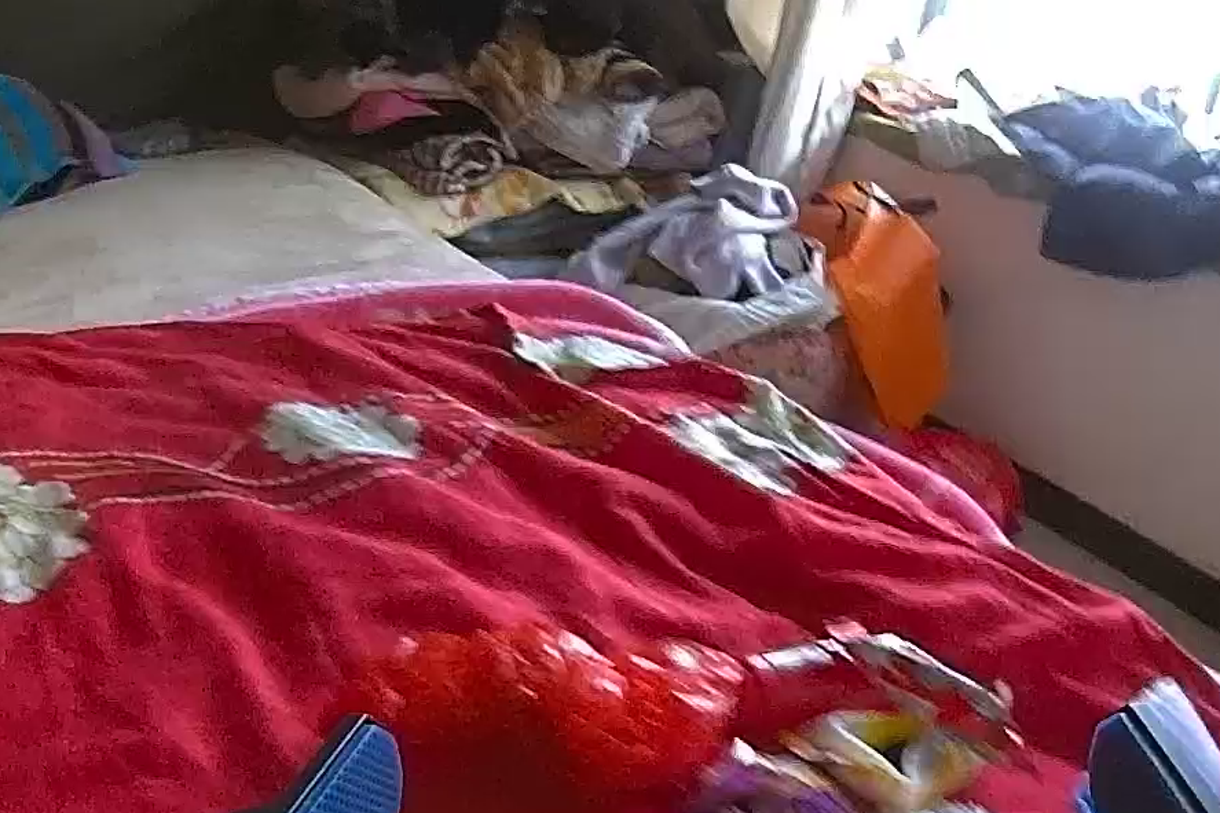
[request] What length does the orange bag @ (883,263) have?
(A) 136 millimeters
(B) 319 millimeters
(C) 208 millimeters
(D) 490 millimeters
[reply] (D)
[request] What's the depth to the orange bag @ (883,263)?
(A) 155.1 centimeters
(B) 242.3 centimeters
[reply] (A)
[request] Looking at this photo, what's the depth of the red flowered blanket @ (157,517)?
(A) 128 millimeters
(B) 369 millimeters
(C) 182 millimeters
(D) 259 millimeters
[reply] (B)
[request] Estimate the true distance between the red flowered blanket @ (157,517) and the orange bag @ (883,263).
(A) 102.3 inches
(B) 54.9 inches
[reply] (B)
